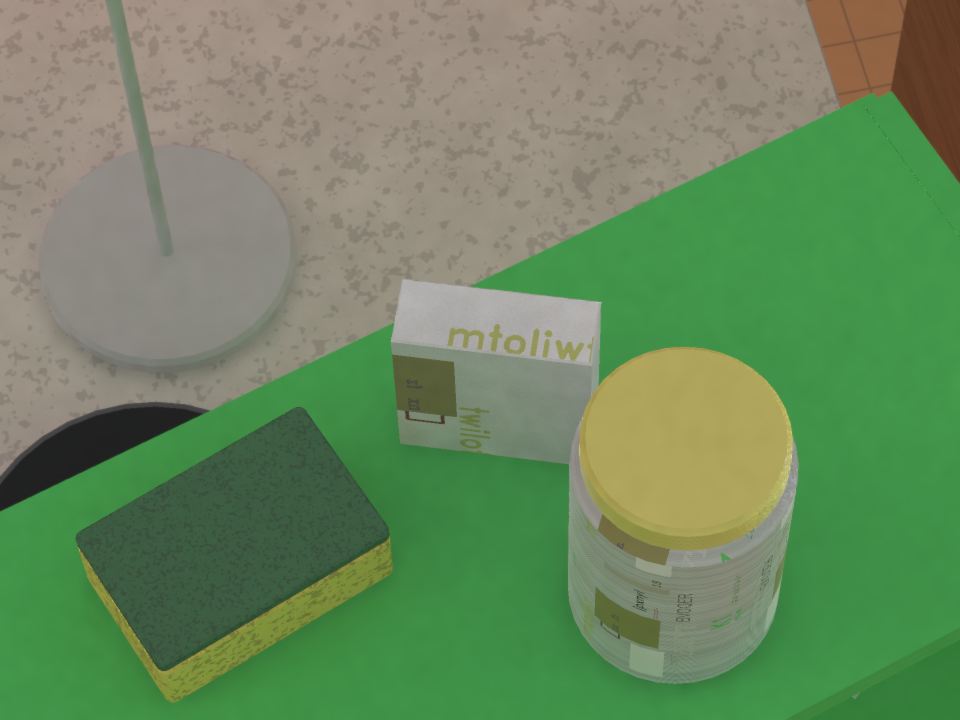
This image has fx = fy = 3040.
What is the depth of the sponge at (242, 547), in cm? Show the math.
True size ~ 10.3 cm
Endpoints: (117, 622), (354, 481)
Apparent size = sqrt((354 - 117)**2 + (622 - 481)**2) = 276 px
Distance from the camera = focal length * true size / apparent size = 3040 * 10.3 / 276 = 113.4 cm
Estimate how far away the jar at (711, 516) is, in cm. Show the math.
True size ~ 7.8 cm
Endpoints: (569, 510), (790, 520)
Apparent size = sqrt((790 - 569)**2 + (520 - 510)**2) = 221 px
Distance from the camera = focal length * true size / apparent size = 3040 * 7.8 / 221 = 107.3 cm
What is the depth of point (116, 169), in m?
1.83
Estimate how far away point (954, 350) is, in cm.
120.9
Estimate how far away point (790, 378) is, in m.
1.21
